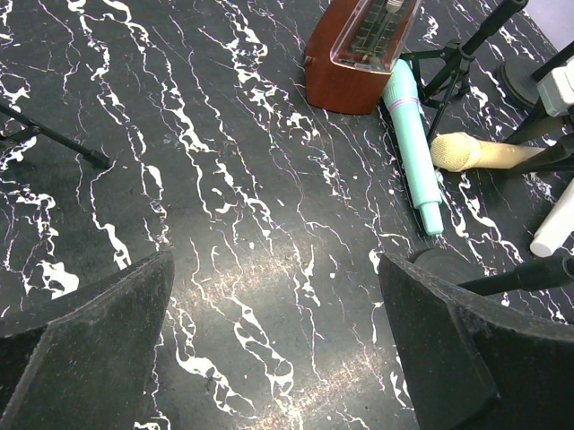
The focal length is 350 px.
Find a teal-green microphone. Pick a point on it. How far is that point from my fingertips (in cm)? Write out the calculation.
Where the fingertips would meet: at (275, 260), depth ≈ 14.9 cm
Teal-green microphone: at (399, 94), depth ≈ 44.4 cm
Ahead = object depth - fingertip depth = 44.4 - 14.9 = 29.5 cm
Right of the fingertips ≈ 15.3 cm
Down from the fingertips ≈ -17.5 cm
Distance = √(ahead² + right² + down²) = √(29.5² + 15.3² + (-17.5)²) = 37.6 cm
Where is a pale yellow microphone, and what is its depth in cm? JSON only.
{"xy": [455, 151], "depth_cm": 42.7}
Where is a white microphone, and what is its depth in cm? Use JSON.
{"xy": [557, 227], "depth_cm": 44.5}
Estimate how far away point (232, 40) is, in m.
0.45
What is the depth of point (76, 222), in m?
0.32
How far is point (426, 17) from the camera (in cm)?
57.9
